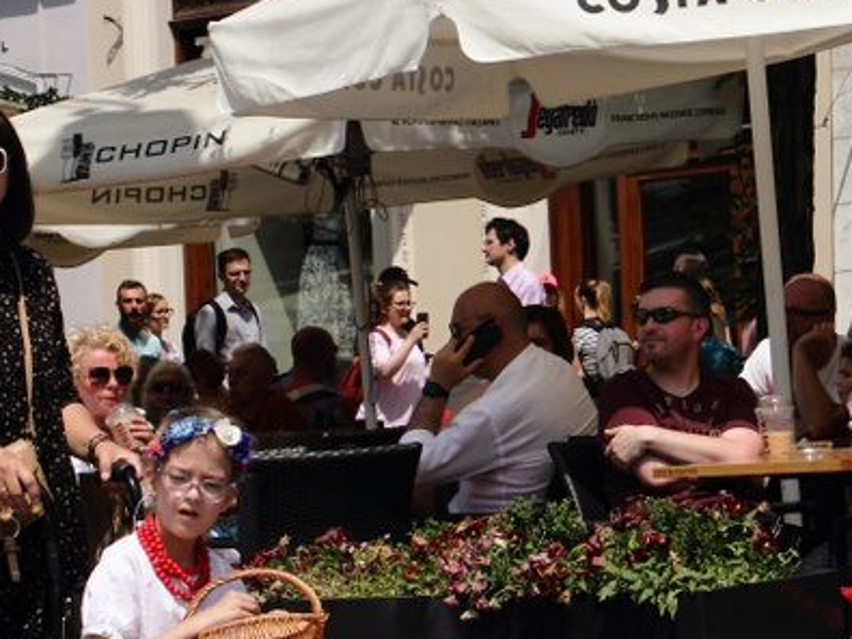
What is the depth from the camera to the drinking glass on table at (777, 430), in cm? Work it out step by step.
Opposite edges: (773, 394), (777, 457)
Physical span across the line of sight ≈ 19.8 cm
Apparent span = √((777 − 773)² + (457 − 394)²) = 63 px
Focal length ≈ 2720 px
Distance = focal length × physical span ÷ apparent span = 2720 × 19.8 ÷ 63 = 854.9 cm
